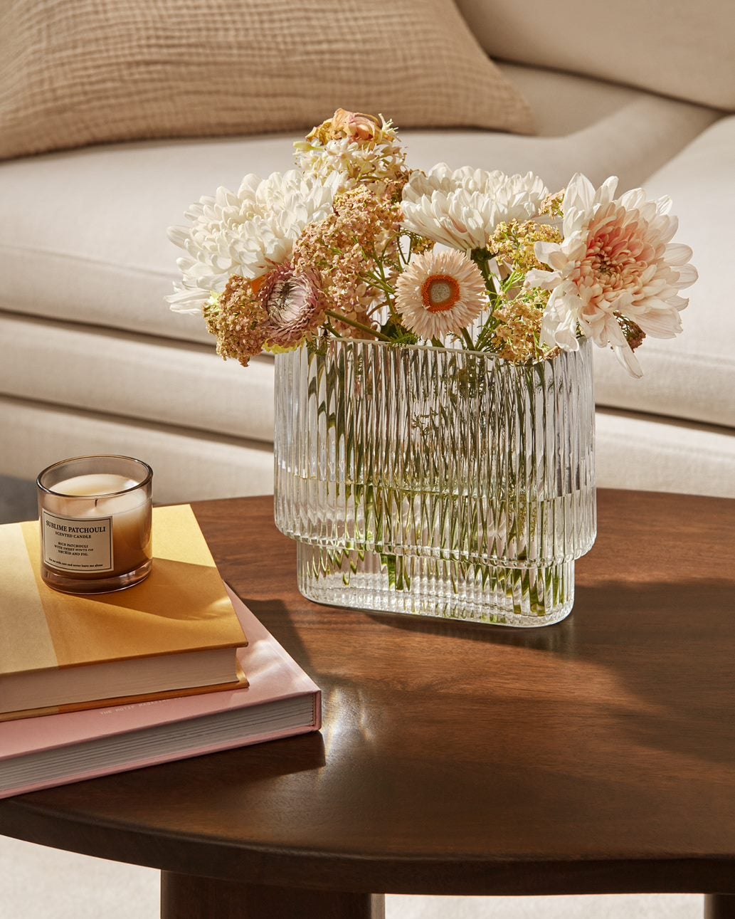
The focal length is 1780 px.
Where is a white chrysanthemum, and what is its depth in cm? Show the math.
Location: (612, 269)
Edges: (603, 347), (617, 179)
Size in pixels = √((617 - 603)² + (347 - 179)²) = 169 px
Actual size ≈ 10.4 cm
Depth = focal length × actual size / size in pixels = 1780 × 10.4 / 169 = 109.5 cm
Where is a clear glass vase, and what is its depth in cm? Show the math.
Location: (435, 480)
Edges: (275, 438), (595, 518)
Size in pixels = √((595 - 275)² + (518 - 438)²) = 330 px
Actual size ≈ 22.5 cm
Depth = focal length × actual size / size in pixels = 1780 × 22.5 / 330 = 121.4 cm
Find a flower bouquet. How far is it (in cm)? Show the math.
Location: (430, 363)
Edges: (341, 109), (526, 624)
Size in pixels = √((526 - 341)² + (624 - 109)²) = 547 px
Actual size ≈ 36.8 cm
Depth = focal length × actual size / size in pixels = 1780 × 36.8 / 547 = 119.8 cm
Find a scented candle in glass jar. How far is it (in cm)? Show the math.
Location: (94, 524)
Edges: (87, 592), (102, 455)
Size in pixels = √((102 - 87)² + (592 - 455)²) = 138 px
Actual size ≈ 9.0 cm
Depth = focal length × actual size / size in pixels = 1780 × 9.0 / 138 = 116.1 cm
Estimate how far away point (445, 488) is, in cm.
121.2
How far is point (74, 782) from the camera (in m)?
1.067
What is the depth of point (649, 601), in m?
1.272
